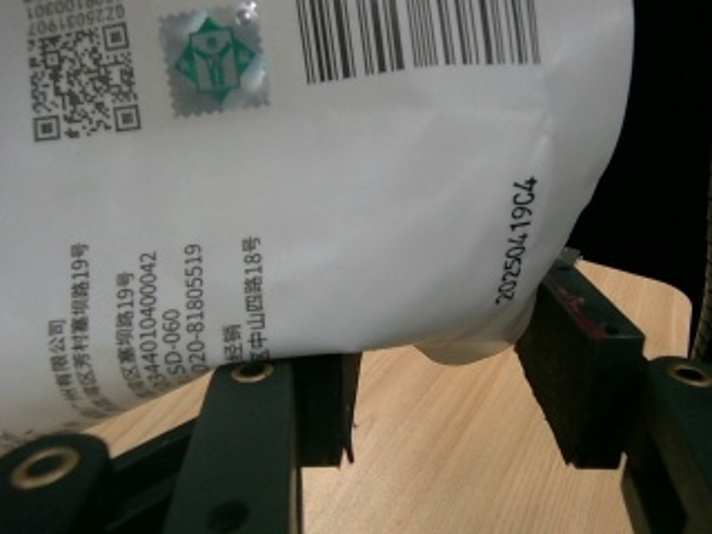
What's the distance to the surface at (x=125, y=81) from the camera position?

80 mm

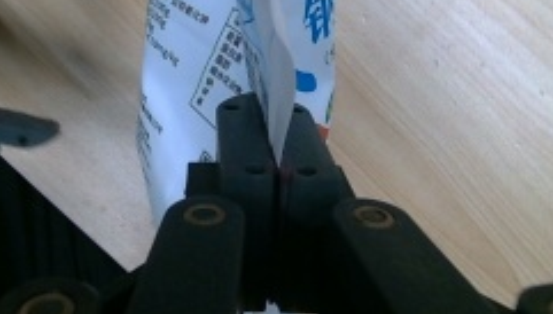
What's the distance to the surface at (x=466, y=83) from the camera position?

253 mm

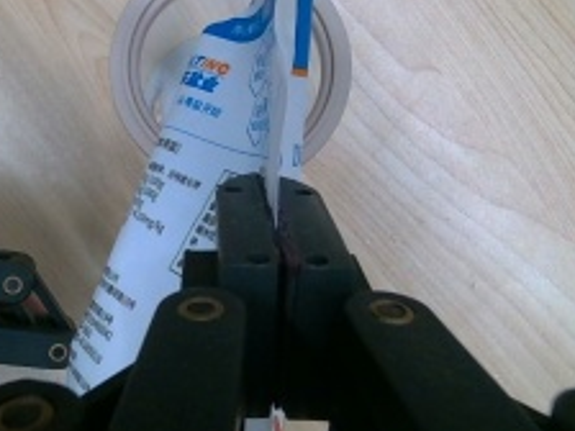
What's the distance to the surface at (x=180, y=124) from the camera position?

145 mm

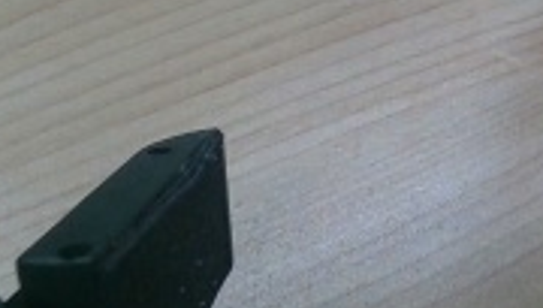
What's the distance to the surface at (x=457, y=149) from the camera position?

134 mm

